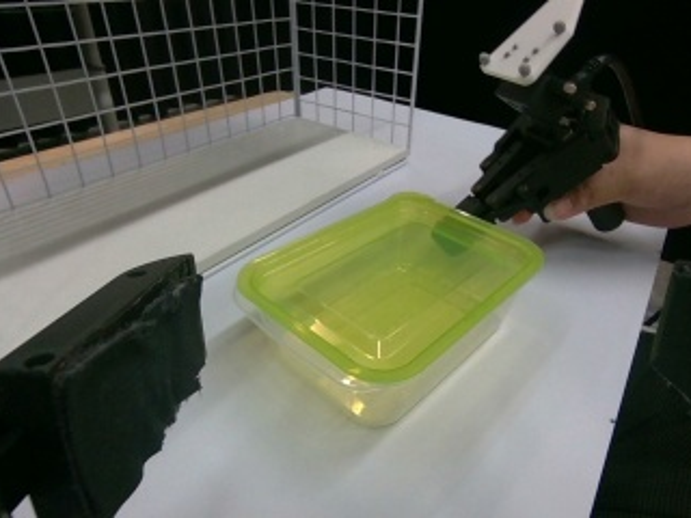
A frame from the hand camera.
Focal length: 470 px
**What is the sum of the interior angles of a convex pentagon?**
The interior angles of a convex pentagon sum to 540 degrees.

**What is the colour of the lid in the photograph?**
Yellowish green

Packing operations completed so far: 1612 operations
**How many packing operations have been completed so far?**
A total of 1612 packing operations have been completed so far.

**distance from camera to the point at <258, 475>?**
Approx. 203 millimetres

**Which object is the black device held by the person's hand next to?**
The black device is next to the rectangular plastic container.

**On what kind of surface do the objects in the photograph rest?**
A white tabletop

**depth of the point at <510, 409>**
Approx. 231 millimetres

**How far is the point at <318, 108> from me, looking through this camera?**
Approx. 592 millimetres

